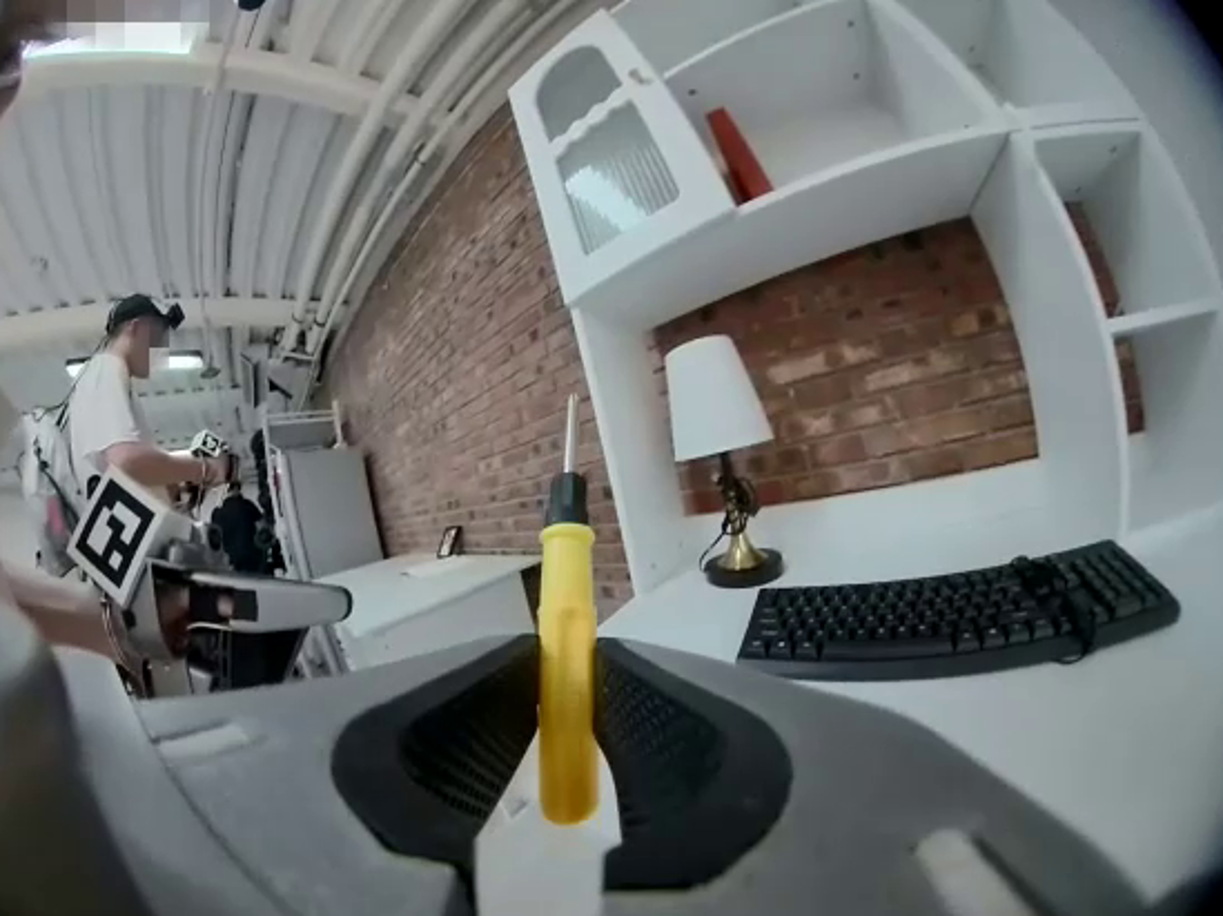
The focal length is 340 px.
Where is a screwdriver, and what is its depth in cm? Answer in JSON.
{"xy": [566, 647], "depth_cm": 10.4}
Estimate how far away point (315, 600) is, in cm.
18.0
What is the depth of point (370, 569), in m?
1.524
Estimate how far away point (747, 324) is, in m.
0.627
